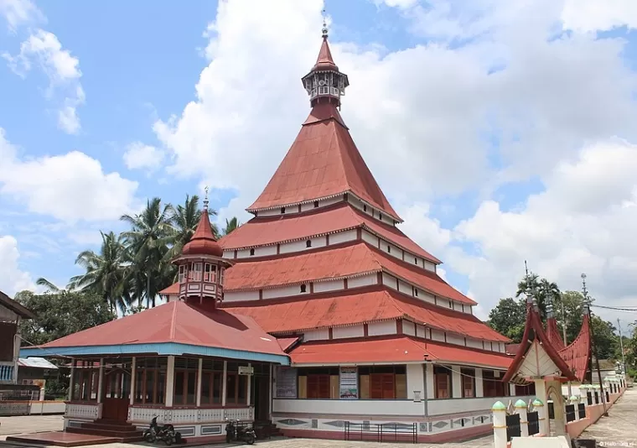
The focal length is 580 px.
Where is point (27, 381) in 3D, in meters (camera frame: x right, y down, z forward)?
(-19.22, 10.37, 38.56)

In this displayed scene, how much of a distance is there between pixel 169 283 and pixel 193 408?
88.8ft

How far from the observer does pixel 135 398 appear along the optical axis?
19000 millimetres

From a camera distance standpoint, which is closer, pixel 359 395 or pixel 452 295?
pixel 359 395

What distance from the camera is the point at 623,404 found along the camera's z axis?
36.2 m

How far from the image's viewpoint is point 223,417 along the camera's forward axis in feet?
64.7

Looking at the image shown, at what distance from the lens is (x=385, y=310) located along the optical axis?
22109mm

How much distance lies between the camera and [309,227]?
28.3m

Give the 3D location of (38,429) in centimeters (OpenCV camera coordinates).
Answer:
(-1100, 804, 2294)

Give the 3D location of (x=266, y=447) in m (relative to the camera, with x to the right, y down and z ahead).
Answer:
(-1.60, 6.95, 18.19)

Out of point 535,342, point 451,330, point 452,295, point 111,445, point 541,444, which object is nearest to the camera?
point 541,444

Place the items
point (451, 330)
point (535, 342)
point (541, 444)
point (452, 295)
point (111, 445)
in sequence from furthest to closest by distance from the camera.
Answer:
point (452, 295), point (451, 330), point (111, 445), point (535, 342), point (541, 444)

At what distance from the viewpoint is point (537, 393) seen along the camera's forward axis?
13.9m

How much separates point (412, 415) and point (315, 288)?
7318 millimetres

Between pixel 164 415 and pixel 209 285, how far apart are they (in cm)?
586

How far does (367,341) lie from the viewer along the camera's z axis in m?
22.1

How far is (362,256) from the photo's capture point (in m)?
25.0

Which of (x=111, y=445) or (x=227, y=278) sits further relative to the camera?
(x=227, y=278)

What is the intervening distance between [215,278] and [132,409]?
609 centimetres

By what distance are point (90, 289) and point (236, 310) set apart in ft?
86.1

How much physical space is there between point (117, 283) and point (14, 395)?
43.9ft

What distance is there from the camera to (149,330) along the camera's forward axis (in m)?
18.7
